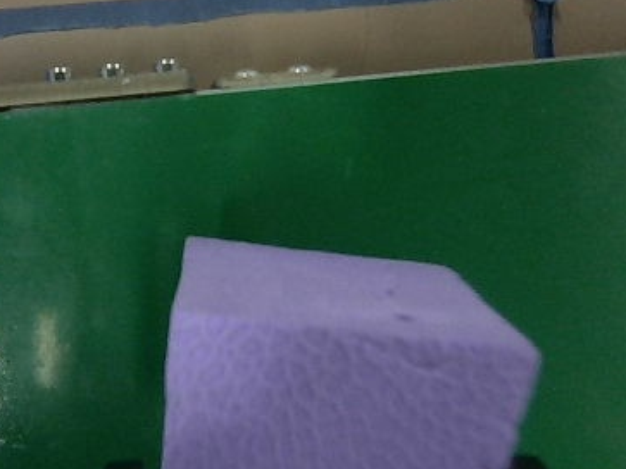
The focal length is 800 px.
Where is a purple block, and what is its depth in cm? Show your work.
Position in the image: (349, 393)
Edges: (165, 429), (509, 456)
Size in the image = √((509 − 165)² + (456 − 429)²) = 345 px
Real size ≈ 5.9 cm
Distance = focal length × real size ÷ size in the image = 800 × 5.9 ÷ 345 = 13.7 cm
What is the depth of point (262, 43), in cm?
27.7
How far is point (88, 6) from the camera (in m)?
0.271
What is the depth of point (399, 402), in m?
0.134
